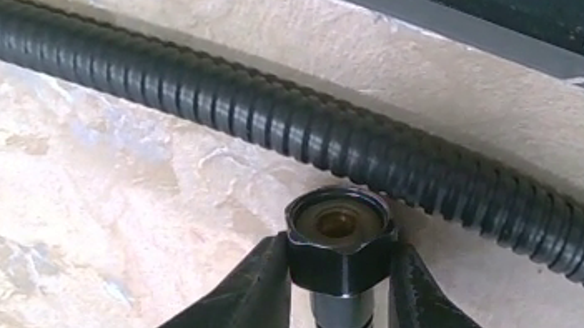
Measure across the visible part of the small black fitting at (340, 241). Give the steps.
True size ≈ 2.2 cm
Edge pixels: (288, 241), (395, 241)
Size in the image = 395 − 288 = 107 px
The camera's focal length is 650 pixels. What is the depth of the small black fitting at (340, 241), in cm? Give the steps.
Distance = focal length × true size / size in the image = 650 × 2.2 / 107 = 13.4 cm
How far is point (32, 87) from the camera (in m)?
0.161
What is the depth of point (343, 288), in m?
0.133
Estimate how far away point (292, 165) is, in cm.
14.8
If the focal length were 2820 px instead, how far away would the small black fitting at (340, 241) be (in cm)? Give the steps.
Distance = focal length × true size / size in the image = 2820 × 2.2 / 107 = 58.0 cm
